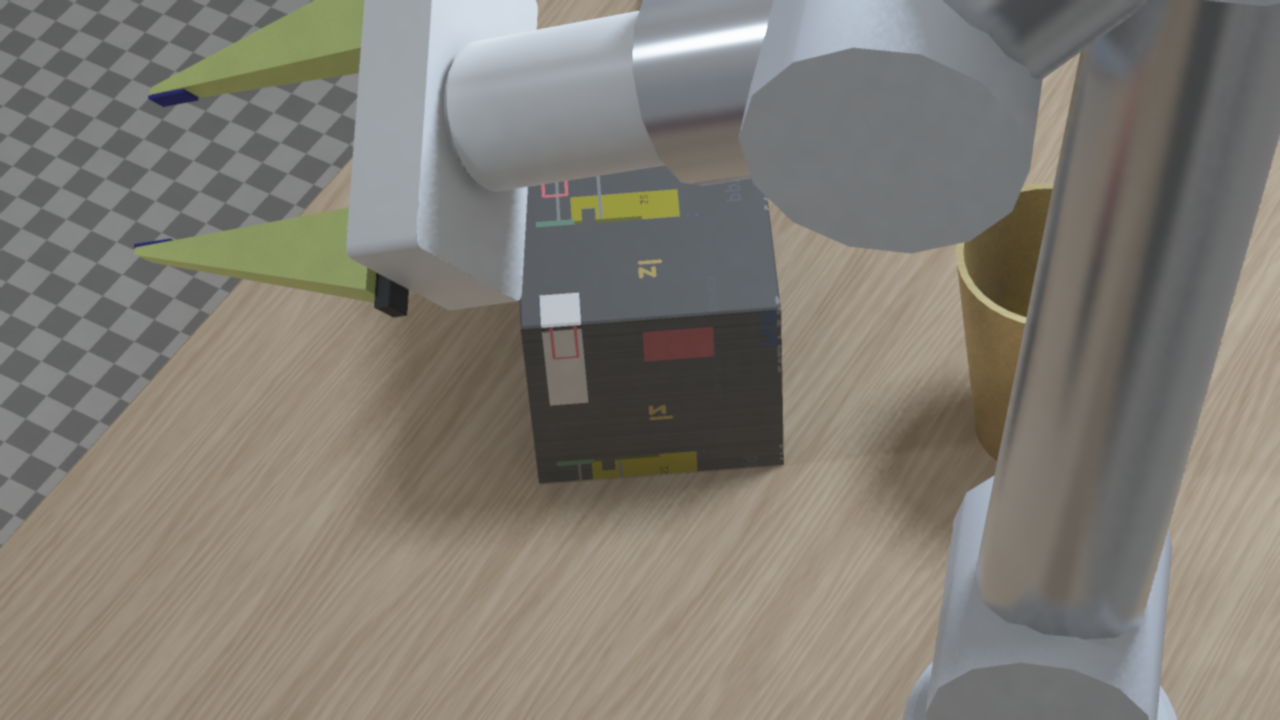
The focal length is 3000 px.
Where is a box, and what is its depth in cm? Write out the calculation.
Pixel: (650, 327)
Endpoints: (521, 330), (780, 310)
Apparent size = sqrt((780 - 521)**2 + (330 - 310)**2) = 260 px
True size ~ 10.2 cm
Depth = focal length * true size / apparent size = 3000 * 10.2 / 260 = 117.7 cm
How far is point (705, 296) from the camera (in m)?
1.177
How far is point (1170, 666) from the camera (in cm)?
117.4
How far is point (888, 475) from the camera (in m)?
1.242
